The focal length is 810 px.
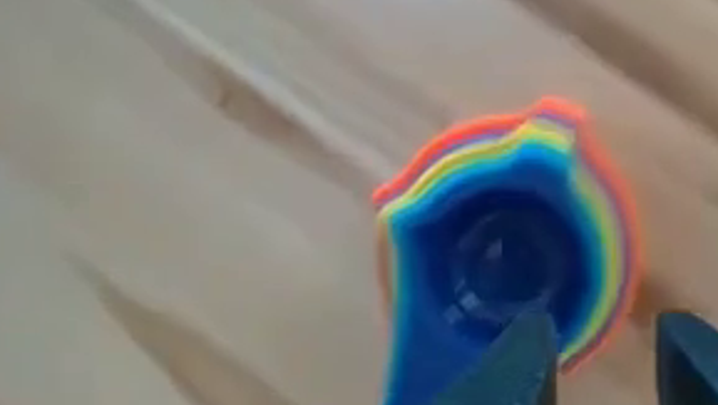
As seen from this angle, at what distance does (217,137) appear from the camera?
35.2cm

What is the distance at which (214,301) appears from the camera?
35.2 cm

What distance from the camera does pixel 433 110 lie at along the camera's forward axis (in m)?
0.320

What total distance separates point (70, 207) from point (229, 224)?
0.240 ft

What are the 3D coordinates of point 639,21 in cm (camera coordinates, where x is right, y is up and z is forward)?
(10.6, 6.9, 29.2)

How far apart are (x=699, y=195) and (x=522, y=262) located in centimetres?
9.0

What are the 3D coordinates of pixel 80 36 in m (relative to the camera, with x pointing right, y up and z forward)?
(-0.114, 0.071, 0.375)

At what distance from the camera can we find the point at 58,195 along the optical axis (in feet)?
1.239

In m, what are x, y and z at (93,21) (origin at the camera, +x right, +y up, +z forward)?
(-0.109, 0.077, 0.372)

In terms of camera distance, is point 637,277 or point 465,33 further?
point 465,33

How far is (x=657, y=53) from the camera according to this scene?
290 mm

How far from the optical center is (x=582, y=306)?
9.27 inches

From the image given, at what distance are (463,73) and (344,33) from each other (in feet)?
0.171

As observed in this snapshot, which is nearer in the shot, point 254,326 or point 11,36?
point 254,326

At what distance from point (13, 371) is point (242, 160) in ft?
0.456

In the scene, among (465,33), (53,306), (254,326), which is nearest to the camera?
(465,33)

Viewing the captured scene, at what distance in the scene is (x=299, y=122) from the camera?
1.115 feet

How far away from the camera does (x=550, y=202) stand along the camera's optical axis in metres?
0.234

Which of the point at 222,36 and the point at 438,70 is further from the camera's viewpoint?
the point at 222,36

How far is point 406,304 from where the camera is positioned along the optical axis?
25.2 centimetres

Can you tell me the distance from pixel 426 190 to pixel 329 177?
0.091 m

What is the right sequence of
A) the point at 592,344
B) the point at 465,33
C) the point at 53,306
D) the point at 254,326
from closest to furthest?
the point at 592,344 < the point at 465,33 < the point at 254,326 < the point at 53,306
